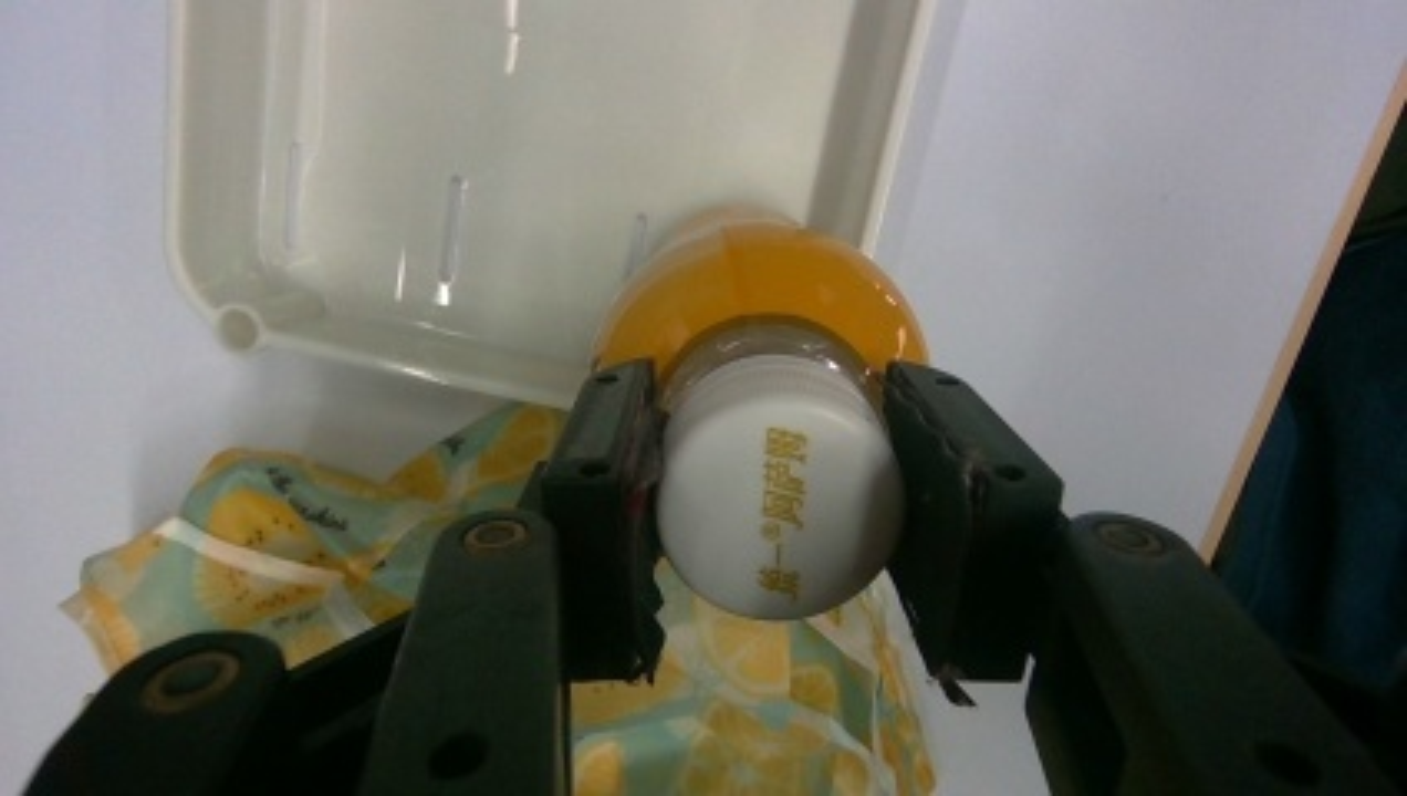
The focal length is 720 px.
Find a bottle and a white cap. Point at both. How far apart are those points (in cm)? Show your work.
Bottle: pixel (768, 323), depth: about 11.6 cm
White cap: pixel (784, 485), depth: about 8.7 cm
Gap in the image plane: about 2.3 cm
Depth gap = 11.6 - 8.7 = 2.9 cm
Total distance = sqrt(gap in the image plane^2 + depth gap^2) = sqrt(2.3^2 + 2.9^2) = 3.7 cm
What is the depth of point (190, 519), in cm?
21.8
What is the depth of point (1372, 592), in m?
0.325
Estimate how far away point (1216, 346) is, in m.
0.253
